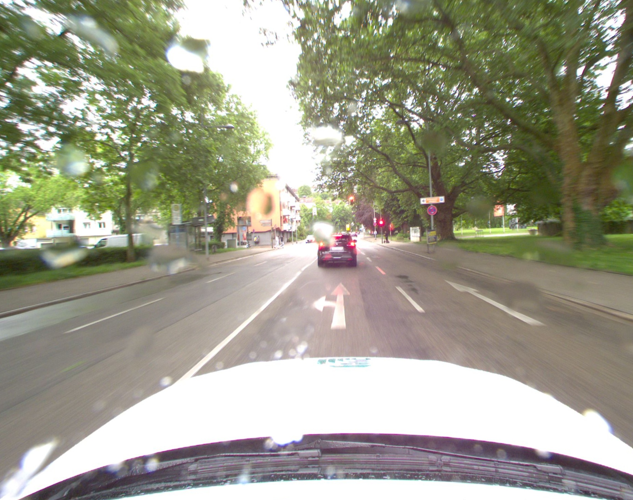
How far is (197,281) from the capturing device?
12.7 meters

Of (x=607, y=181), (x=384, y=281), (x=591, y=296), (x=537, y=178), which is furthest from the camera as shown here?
(x=537, y=178)

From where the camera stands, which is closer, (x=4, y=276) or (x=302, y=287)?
(x=302, y=287)

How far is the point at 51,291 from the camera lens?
11644mm

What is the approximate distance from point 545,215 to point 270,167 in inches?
1106

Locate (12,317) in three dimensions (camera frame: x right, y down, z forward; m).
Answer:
(-7.15, 1.57, 8.47)

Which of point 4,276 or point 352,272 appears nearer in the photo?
point 352,272

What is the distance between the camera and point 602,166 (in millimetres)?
12768

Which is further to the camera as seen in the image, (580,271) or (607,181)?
(607,181)

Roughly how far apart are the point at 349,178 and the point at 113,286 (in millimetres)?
25227

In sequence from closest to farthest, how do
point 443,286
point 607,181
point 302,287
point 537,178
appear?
1. point 443,286
2. point 302,287
3. point 607,181
4. point 537,178

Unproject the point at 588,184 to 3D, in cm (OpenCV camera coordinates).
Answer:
(1085, -258, 1227)

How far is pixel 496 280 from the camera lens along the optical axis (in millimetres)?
9625

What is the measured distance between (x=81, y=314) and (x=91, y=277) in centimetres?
829

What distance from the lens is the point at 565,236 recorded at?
44.5 feet

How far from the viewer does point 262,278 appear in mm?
12155

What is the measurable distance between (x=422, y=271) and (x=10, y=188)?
4828cm

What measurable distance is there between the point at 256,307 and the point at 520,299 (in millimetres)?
5833

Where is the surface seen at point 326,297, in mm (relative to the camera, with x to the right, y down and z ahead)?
(265, 1126, 8030)

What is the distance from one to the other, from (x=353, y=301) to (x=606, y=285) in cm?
624

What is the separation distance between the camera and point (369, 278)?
11.3 metres

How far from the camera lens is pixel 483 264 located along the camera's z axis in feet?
43.9

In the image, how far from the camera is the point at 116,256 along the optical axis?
72.5 ft
